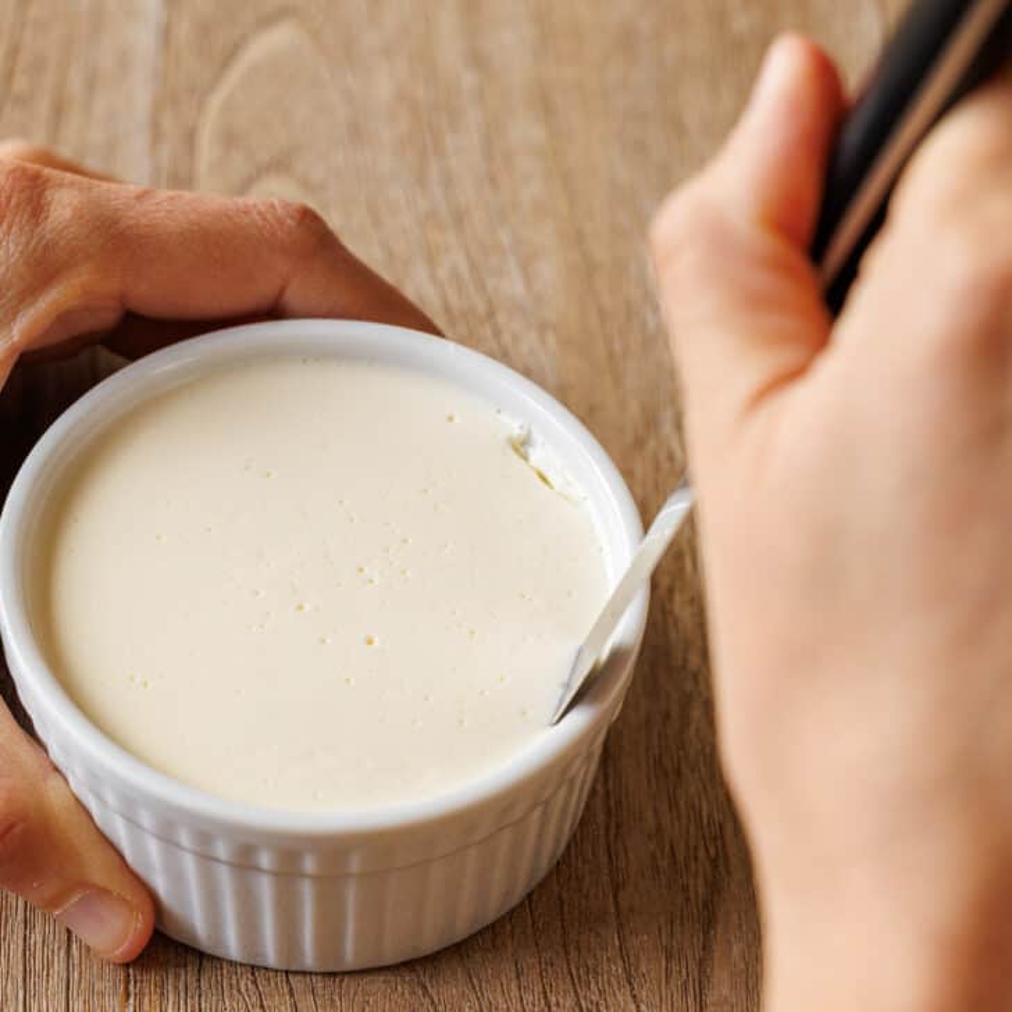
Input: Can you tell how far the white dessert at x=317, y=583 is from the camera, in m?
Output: 0.344 meters, roughly.
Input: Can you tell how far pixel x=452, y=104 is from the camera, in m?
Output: 0.459 meters, roughly.
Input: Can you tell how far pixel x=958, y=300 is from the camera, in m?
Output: 0.245 meters, roughly.
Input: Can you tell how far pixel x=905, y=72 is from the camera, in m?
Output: 0.244 meters, roughly.
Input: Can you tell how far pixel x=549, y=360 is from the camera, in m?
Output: 0.417 meters, roughly.
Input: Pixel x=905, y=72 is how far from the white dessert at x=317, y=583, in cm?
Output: About 13.1 centimeters.
